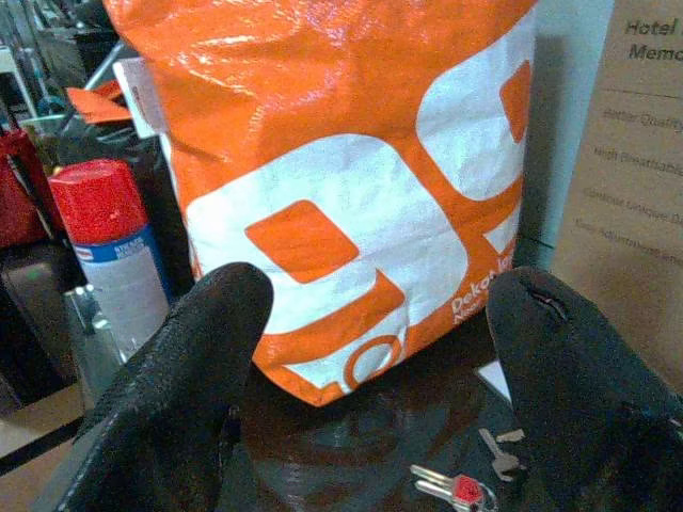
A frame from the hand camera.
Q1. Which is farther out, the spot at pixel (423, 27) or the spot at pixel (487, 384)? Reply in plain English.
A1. Measured from the camera, the farther of the spot at pixel (423, 27) and the spot at pixel (487, 384) is the spot at pixel (487, 384).

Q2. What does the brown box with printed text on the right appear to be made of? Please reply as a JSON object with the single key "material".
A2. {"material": "cardboard"}

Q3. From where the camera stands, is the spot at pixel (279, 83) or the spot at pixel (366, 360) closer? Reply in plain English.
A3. Looking at the spot at pixel (279, 83) and the spot at pixel (366, 360), what sits nearer the lens is the spot at pixel (279, 83).

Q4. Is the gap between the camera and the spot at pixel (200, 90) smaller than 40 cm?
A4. yes

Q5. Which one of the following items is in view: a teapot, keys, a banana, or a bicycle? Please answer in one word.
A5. Keys

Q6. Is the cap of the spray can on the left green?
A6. No, it is not.

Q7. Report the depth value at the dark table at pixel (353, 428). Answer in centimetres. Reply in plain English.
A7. From the lens, the dark table at pixel (353, 428) is about 34.3 cm away.

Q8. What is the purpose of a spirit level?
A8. A spirit level is used to check whether a surface is horizontal or vertical.

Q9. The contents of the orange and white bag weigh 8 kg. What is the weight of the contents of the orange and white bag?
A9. The contents of the orange and white bag weigh 8 kg.

